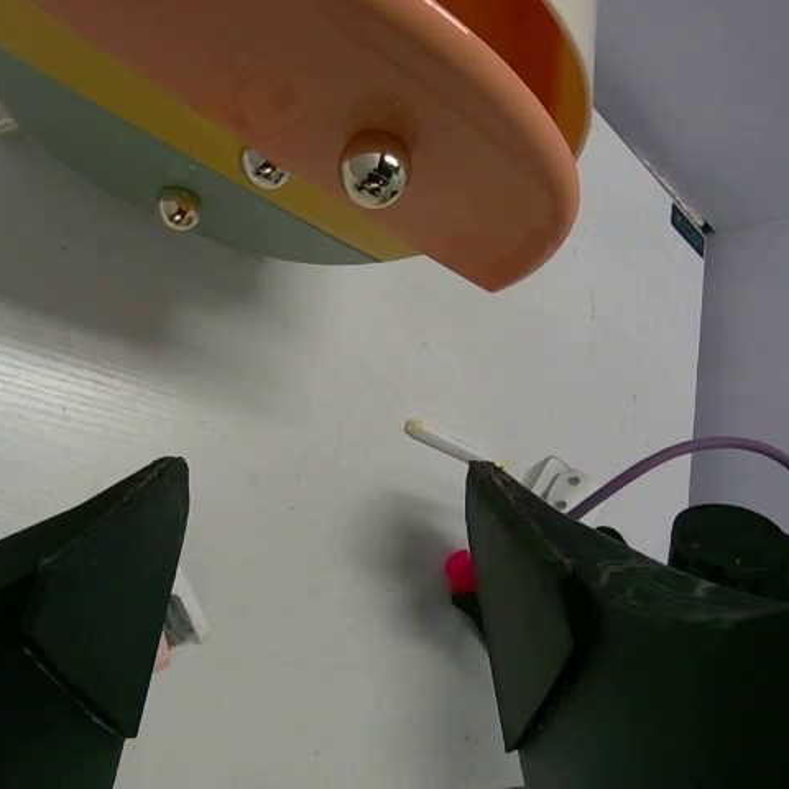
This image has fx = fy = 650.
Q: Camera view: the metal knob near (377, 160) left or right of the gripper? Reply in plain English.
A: The answer is right.
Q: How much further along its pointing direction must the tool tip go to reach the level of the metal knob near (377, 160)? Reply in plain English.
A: Roughly 10 cm ahead of the tips.
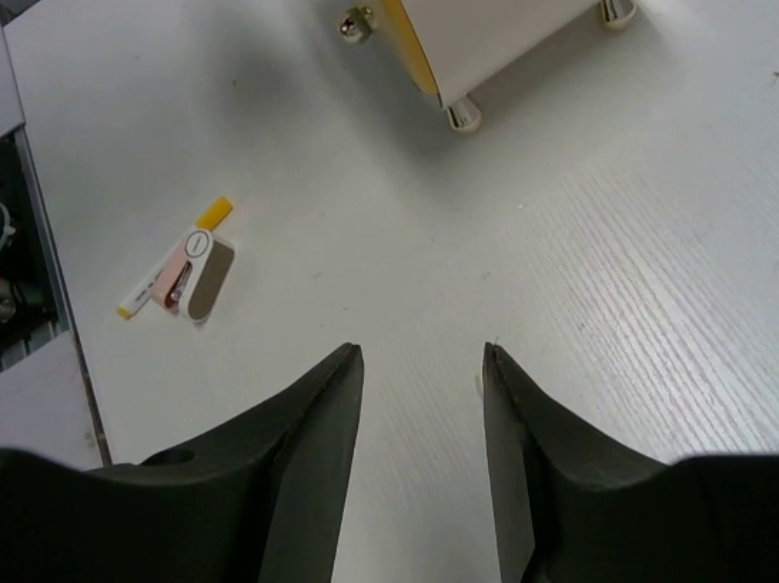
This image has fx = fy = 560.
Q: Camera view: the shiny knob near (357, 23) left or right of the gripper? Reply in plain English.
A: The answer is left.
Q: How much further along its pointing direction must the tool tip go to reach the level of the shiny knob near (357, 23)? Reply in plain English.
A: Roughly 29 cm ahead of the tips.
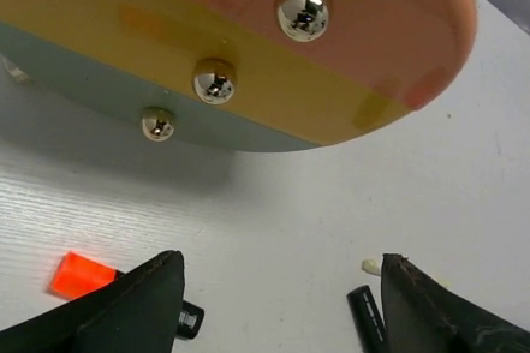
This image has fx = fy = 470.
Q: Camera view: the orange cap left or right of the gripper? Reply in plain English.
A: The answer is left.
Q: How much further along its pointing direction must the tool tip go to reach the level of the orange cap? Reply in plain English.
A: Roughly 7 cm ahead of the tips.
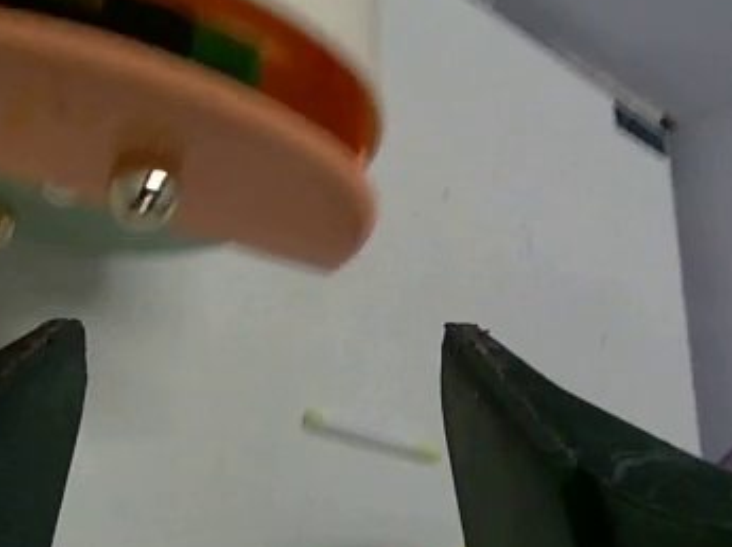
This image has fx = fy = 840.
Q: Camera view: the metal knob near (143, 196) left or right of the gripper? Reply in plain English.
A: The answer is left.
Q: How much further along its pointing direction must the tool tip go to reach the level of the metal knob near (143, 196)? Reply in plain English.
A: Roughly 9 cm ahead of the tips.
